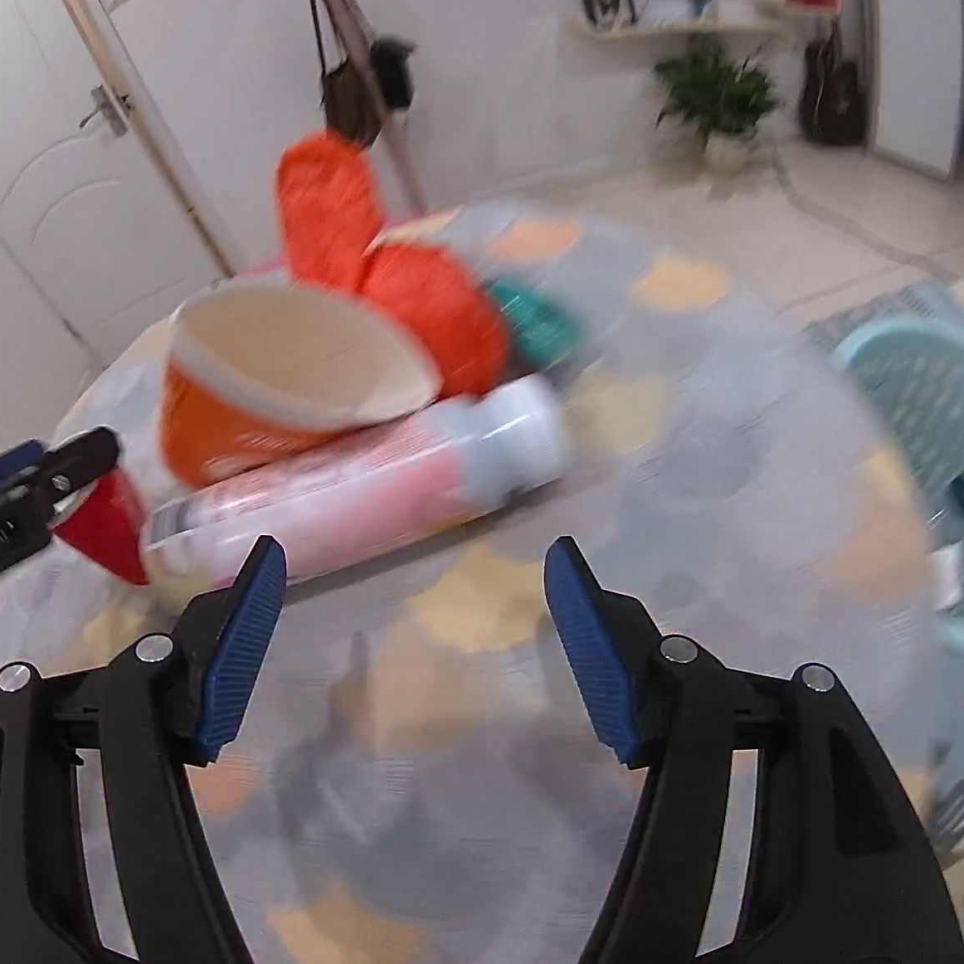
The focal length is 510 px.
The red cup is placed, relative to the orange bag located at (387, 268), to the left in this shot.
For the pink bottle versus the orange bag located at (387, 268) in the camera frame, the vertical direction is down.
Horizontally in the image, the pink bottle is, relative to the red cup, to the right.
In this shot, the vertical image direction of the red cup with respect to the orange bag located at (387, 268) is down.
